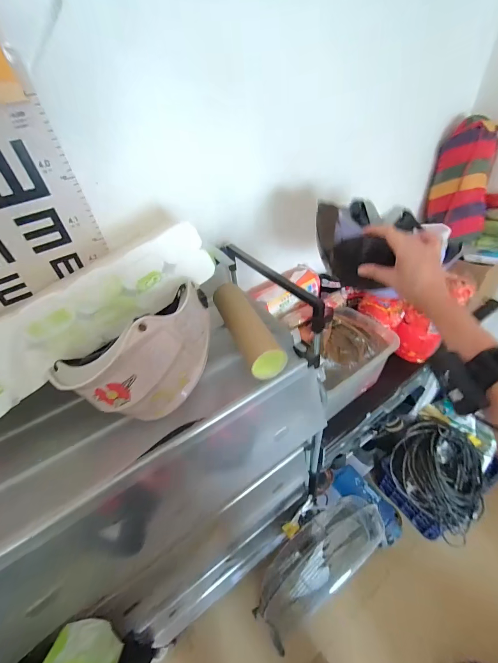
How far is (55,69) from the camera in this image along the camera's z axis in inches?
15.18

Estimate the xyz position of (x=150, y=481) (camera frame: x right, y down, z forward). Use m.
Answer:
(-0.153, 0.234, 0.455)

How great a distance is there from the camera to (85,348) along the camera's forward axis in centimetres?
43.1

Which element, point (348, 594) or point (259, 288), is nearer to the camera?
point (259, 288)

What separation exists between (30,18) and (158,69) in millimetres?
175

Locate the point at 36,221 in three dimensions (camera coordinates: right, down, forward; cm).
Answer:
(-33.3, -17.1, 45.7)

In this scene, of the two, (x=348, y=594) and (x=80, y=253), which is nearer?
(x=80, y=253)

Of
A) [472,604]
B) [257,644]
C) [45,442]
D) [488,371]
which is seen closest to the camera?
[488,371]

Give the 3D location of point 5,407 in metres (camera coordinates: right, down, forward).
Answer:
(-0.335, 0.104, 0.402)

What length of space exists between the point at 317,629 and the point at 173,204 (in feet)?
5.189

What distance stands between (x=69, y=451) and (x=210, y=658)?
4.018 feet

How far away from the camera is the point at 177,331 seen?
39.7cm

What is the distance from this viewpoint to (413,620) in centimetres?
107.3

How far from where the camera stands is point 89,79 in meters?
0.414

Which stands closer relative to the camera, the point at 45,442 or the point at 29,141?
the point at 29,141

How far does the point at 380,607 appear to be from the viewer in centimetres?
113.3

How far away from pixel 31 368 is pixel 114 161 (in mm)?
350

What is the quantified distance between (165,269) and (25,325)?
201 mm

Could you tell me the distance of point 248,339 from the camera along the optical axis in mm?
541

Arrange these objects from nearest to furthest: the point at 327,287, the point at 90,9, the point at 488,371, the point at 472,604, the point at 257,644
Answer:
the point at 488,371, the point at 90,9, the point at 327,287, the point at 472,604, the point at 257,644

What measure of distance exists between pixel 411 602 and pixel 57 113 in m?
1.732

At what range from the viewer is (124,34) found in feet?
1.401

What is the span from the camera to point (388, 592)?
3.760 feet
